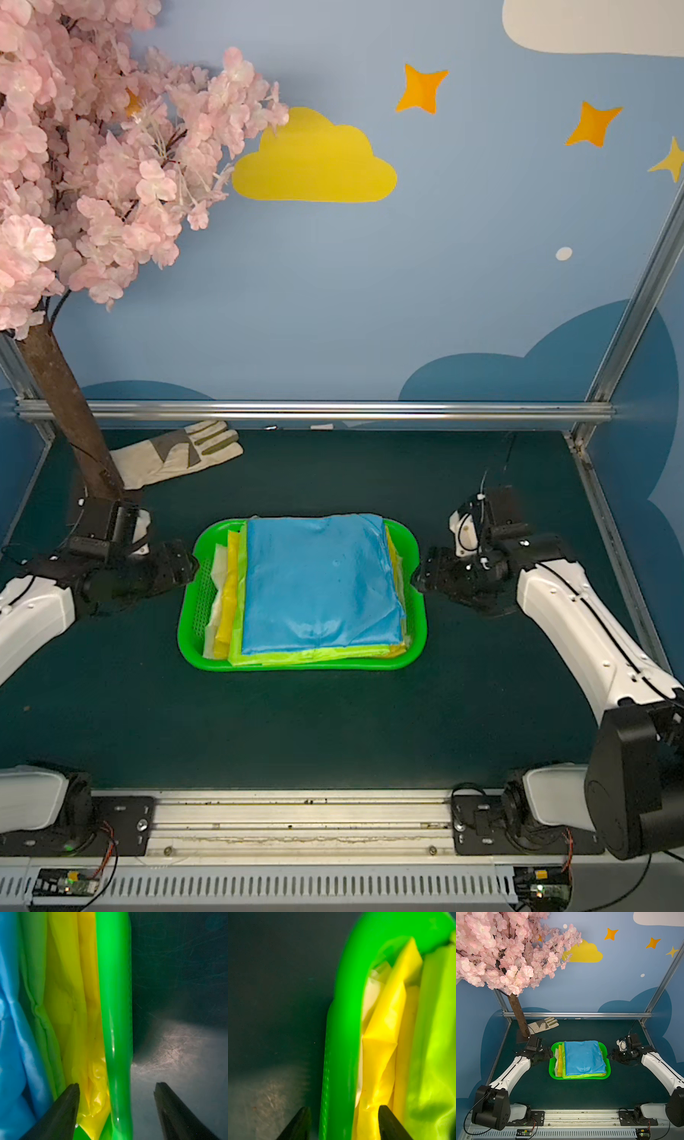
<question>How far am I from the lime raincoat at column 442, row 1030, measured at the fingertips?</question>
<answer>8.5 centimetres</answer>
